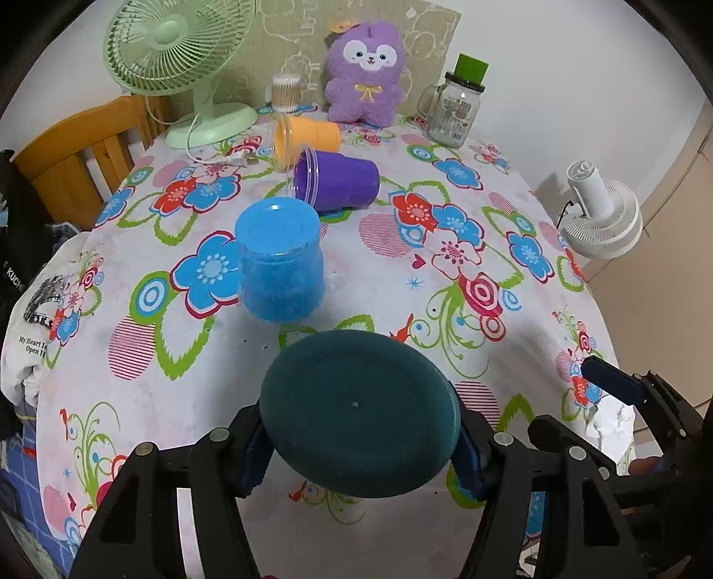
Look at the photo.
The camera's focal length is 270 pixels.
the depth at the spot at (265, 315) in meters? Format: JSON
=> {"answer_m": 0.193}
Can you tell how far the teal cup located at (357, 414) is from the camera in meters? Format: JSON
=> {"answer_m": 0.072}
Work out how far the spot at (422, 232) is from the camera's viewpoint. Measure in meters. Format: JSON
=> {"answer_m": 0.280}
